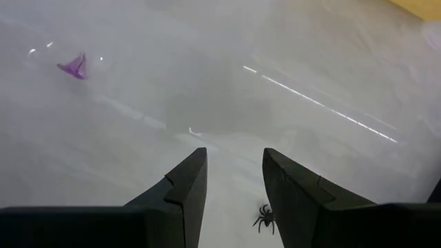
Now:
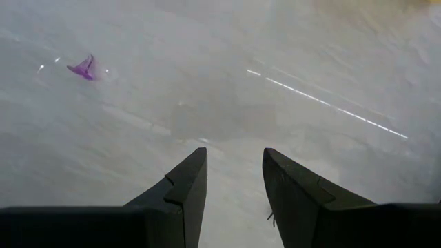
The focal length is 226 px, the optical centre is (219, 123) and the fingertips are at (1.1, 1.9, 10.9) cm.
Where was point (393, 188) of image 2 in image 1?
[384, 192]
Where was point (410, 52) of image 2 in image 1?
[401, 68]
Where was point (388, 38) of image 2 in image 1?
[381, 52]
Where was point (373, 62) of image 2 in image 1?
[367, 72]
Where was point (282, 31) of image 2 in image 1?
[280, 32]
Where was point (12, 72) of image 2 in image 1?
out of view
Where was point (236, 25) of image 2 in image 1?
[234, 23]
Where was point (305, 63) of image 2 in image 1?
[301, 65]
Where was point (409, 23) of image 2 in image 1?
[402, 40]
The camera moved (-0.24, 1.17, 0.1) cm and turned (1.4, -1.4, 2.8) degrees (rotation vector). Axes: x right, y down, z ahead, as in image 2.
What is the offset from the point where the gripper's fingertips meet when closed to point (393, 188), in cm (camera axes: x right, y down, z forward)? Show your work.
In image 1: (384, 192)
Lens distortion: small
Without the rotation = (384, 192) rotated by (-1.4, 1.4, -2.8) degrees = (397, 191)
Parallax in x = 397 - 393 = 4 px, too small to triangulate
Depth: about 22.4 cm
Right of the camera: about 17.4 cm
Down from the camera: about 6.5 cm
Offset = (right, down, depth) - fingertips = (17.4, 6.5, 22.4) - (1.1, 1.9, 10.9) = (16.3, 4.6, 11.5) cm
Between the fingers? no
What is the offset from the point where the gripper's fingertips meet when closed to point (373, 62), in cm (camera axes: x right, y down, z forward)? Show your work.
In image 1: (367, 72)
Lens distortion: small
Without the rotation = (367, 72) rotated by (-1.4, 1.4, -2.8) degrees = (372, 70)
Parallax in y = 70 - 62 = 8 px, too small to triangulate
Depth: about 20.9 cm
Right of the camera: about 14.4 cm
Down from the camera: about -5.7 cm
Offset = (right, down, depth) - fingertips = (14.4, -5.7, 20.9) - (1.1, 1.9, 10.9) = (13.3, -7.6, 10.0) cm
Between the fingers? no
